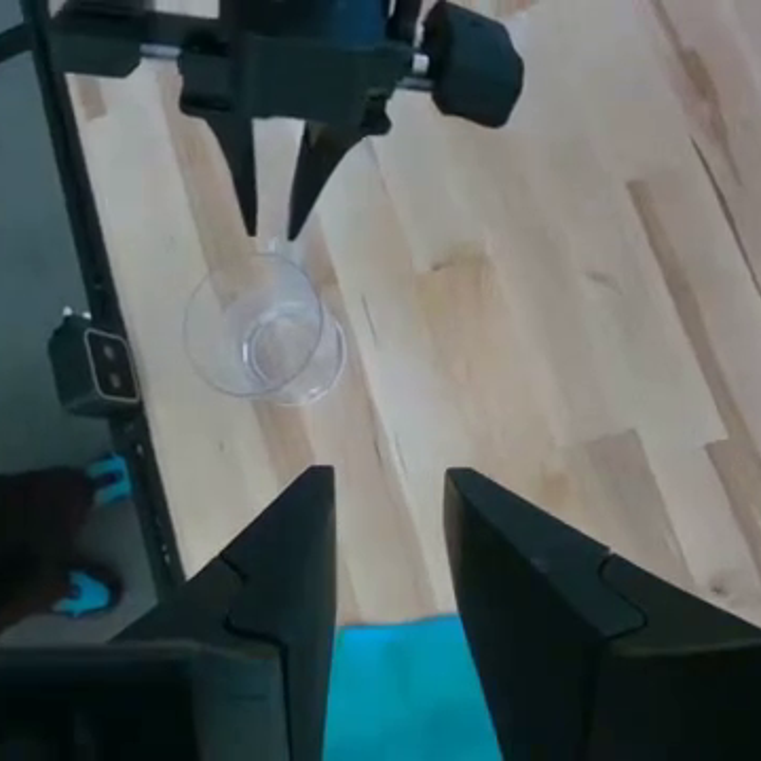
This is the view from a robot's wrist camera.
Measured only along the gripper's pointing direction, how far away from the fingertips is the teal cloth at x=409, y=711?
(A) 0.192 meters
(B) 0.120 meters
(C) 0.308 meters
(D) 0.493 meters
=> (A) 0.192 meters
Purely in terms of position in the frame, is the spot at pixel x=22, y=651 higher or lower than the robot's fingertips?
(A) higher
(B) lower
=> (B) lower
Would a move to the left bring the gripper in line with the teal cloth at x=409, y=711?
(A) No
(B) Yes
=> (A) No
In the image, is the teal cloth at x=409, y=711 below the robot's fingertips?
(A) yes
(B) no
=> (A) yes
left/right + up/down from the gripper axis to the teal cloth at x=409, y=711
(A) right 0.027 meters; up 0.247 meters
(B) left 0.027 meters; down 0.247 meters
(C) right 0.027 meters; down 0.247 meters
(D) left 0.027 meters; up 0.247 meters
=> (C) right 0.027 meters; down 0.247 meters
